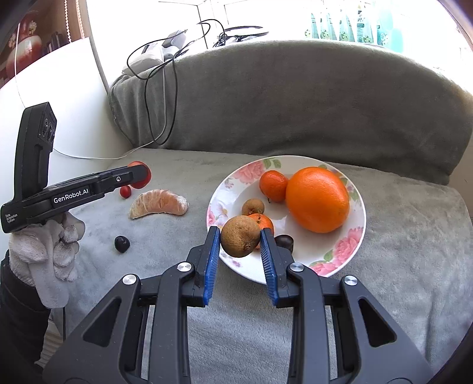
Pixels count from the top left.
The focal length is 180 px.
Of the dark round fruit seen at [121, 244] and the peeled citrus segment, the one with the larger depth is the peeled citrus segment.
Relative to the camera, the brown longan-looking fruit seen at [240, 236] sits at a depth of 111 mm.
The peeled citrus segment has a width of 38 mm.
